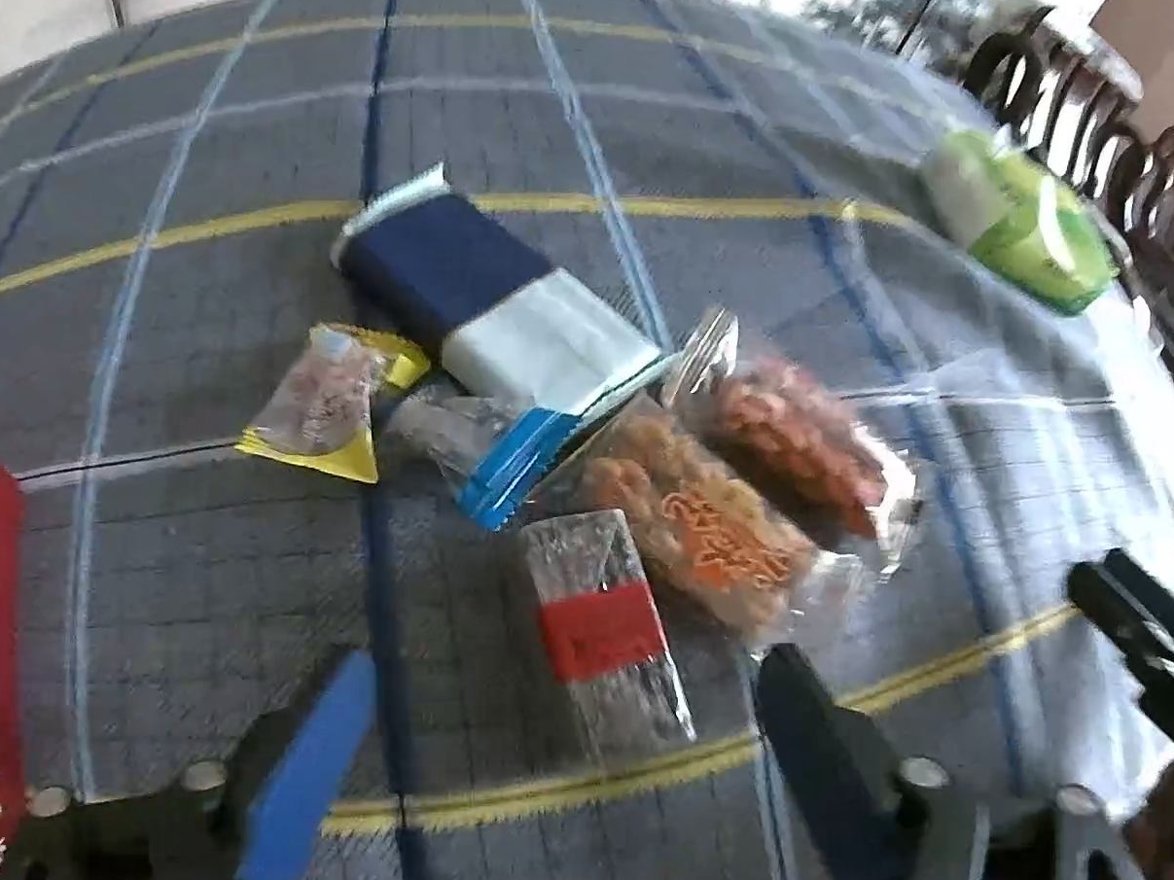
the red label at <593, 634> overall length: 27 millimetres.
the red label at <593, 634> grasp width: 18 millimetres.
